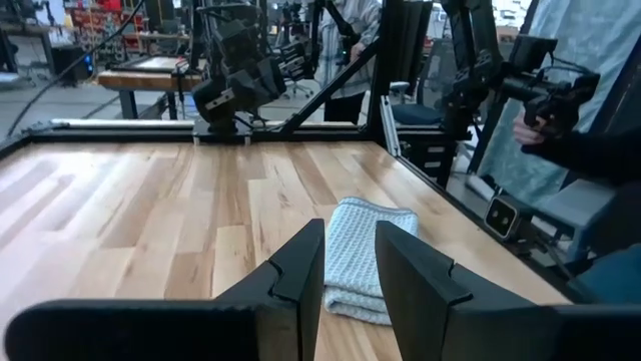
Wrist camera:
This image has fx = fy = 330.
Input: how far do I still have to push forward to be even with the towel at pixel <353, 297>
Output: Around 150 mm
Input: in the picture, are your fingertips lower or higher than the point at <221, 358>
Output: Higher
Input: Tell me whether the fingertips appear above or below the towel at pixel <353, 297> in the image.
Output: Above
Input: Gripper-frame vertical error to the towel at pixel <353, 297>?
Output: Down 145 mm
